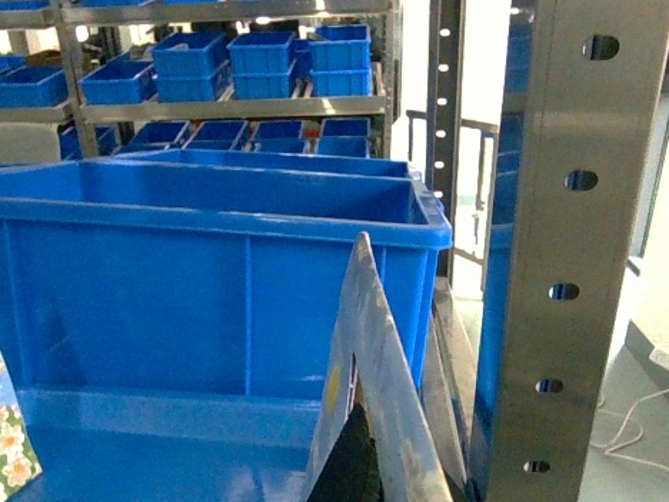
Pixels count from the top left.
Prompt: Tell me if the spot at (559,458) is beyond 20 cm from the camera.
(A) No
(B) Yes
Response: B

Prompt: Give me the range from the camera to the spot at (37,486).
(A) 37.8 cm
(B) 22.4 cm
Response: A

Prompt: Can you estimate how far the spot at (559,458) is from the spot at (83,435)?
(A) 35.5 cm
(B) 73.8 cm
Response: A

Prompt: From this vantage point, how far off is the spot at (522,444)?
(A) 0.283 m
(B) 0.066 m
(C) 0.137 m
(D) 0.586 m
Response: A

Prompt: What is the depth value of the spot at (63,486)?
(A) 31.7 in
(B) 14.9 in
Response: B

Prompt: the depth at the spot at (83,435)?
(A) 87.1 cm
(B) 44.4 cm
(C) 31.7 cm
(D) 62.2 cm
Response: B

